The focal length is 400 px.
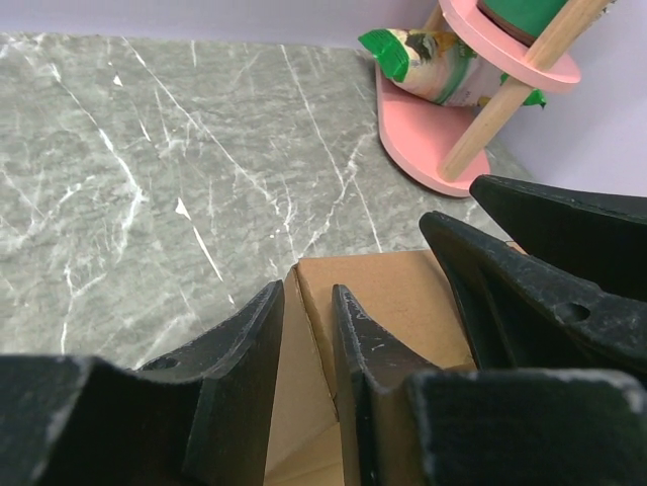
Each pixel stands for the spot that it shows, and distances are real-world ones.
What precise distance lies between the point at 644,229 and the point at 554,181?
662 millimetres

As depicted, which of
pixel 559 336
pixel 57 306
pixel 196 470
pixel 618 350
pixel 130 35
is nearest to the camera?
pixel 196 470

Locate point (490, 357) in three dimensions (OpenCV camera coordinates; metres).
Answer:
(0.068, 0.045, 0.158)

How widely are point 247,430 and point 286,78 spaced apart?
57.8cm

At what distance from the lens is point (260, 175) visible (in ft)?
1.461

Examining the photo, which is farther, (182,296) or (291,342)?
(182,296)

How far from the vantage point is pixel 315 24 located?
661mm

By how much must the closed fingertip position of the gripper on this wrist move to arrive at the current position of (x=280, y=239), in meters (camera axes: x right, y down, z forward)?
(-0.036, -0.024, 0.253)

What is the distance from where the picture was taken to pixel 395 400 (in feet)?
0.125

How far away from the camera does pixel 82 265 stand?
312mm

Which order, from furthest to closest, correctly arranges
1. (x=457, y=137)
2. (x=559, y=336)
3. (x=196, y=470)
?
(x=457, y=137), (x=559, y=336), (x=196, y=470)

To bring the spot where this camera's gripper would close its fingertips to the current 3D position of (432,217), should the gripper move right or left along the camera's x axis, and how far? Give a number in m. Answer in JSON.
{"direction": "right", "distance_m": 0.052}

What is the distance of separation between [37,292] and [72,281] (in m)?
0.023

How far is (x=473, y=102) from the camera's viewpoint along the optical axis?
0.641m

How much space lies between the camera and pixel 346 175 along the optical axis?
1.645 ft

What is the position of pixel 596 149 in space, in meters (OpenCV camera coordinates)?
(0.448, -0.157, 0.638)

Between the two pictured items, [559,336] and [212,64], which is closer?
[559,336]

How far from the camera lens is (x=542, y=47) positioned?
1.284 feet

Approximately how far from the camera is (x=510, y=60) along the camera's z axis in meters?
0.400

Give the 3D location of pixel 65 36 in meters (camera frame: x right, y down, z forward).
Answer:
(-0.302, -0.245, 0.461)

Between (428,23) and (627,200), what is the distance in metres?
0.705

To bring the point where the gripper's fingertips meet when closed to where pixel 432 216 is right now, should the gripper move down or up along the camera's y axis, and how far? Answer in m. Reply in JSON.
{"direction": "up", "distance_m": 0.030}

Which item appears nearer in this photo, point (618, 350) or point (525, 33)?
point (618, 350)

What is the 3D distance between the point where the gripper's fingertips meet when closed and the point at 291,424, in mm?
55

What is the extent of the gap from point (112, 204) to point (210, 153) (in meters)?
0.123

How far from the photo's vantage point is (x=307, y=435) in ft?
0.482

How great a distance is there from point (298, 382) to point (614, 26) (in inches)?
28.24
